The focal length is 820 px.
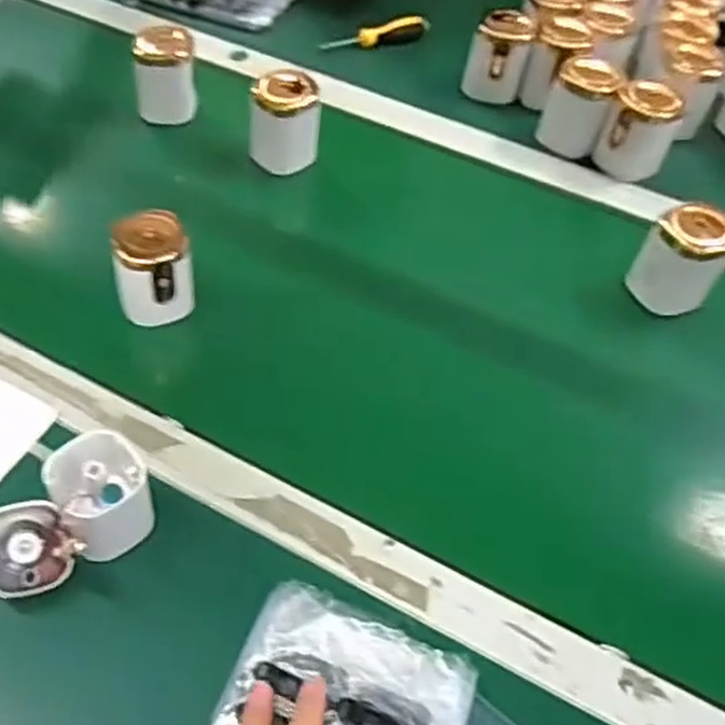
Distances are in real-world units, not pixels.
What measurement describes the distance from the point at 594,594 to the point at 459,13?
70.4 centimetres

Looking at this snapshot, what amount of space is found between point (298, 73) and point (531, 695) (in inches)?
21.64

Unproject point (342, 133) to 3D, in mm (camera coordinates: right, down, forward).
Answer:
(-22, -227, 820)

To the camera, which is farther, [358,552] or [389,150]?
[389,150]

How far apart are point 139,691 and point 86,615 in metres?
0.057

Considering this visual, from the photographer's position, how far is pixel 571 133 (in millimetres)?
817

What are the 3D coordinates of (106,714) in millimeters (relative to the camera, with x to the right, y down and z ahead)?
(-148, 205, 453)

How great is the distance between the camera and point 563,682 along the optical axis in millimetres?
500

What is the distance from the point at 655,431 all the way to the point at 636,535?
89 mm

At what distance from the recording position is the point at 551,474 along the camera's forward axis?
2.286 feet

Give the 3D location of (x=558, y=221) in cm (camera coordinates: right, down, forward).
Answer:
(17.3, -12.6, 76.4)

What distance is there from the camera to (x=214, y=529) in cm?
52.8

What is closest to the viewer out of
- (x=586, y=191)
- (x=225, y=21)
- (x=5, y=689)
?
(x=5, y=689)

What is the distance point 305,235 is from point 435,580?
402 mm

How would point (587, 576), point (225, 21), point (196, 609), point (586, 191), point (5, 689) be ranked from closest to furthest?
point (5, 689) → point (196, 609) → point (587, 576) → point (586, 191) → point (225, 21)

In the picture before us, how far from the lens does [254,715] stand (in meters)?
0.423

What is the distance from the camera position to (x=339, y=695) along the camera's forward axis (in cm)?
44.1

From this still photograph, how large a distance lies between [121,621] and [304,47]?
2.205 feet

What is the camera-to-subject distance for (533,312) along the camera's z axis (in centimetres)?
75.6

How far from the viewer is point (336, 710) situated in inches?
17.10

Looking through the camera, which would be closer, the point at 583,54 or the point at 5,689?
the point at 5,689

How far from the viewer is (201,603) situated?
0.499 meters

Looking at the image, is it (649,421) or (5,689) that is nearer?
(5,689)
